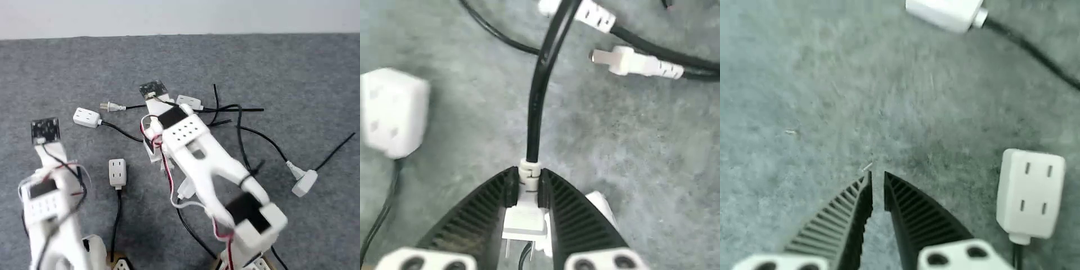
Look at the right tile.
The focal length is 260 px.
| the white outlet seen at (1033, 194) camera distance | 13 cm |
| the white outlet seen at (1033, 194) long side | 5 cm |
